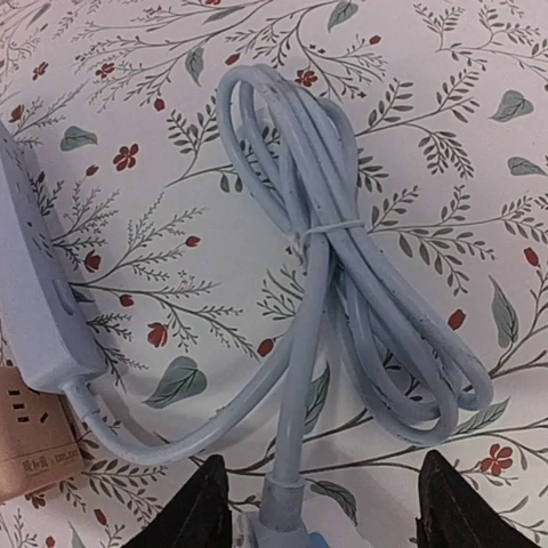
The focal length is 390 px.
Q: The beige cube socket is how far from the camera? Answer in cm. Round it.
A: 12 cm.
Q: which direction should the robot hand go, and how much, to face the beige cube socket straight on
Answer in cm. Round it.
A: Left: 13 cm, down: 2 cm.
